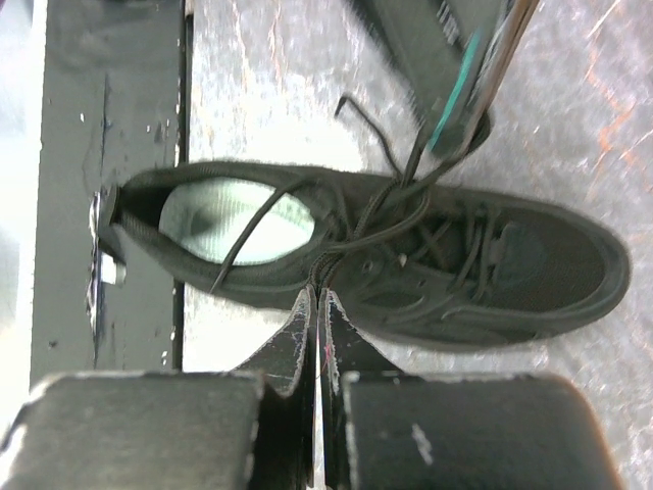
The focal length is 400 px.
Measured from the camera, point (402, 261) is 183 mm away.
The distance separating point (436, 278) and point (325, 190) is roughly 67 mm.
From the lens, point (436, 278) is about 190 mm away.
